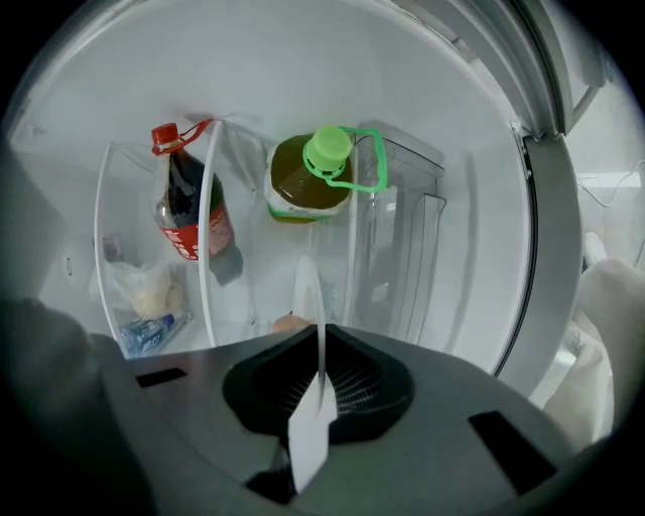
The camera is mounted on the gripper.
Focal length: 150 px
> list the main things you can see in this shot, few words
dark soda bottle, green-capped jug, plastic bags, clear bin, white dividers
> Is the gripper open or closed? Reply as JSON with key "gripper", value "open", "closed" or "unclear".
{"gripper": "closed"}
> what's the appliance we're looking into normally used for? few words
keeping food and drinks cold
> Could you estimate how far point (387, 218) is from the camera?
18.8 cm.
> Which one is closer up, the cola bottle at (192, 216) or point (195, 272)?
The cola bottle at (192, 216).
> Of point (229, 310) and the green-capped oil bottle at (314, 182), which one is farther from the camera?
Point (229, 310).
